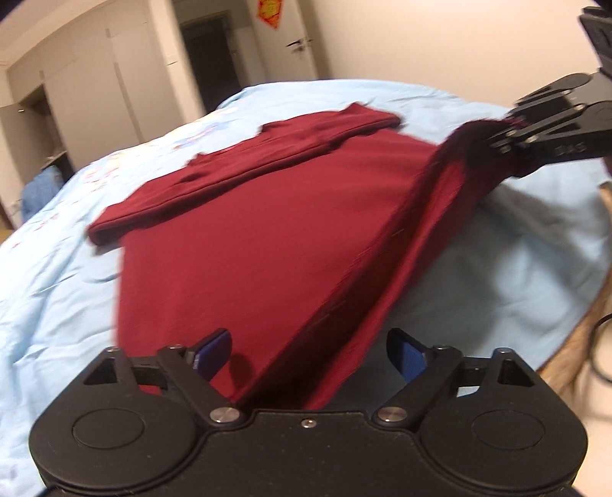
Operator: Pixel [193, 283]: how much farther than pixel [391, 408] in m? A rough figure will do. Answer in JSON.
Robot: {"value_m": 0.14}
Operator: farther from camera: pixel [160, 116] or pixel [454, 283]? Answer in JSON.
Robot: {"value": "pixel [160, 116]"}
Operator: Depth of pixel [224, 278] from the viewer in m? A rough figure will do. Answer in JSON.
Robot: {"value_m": 0.20}
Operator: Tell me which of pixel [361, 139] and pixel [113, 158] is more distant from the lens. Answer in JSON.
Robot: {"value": "pixel [113, 158]"}
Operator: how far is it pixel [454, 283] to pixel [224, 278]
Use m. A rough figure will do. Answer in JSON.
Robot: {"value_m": 0.17}
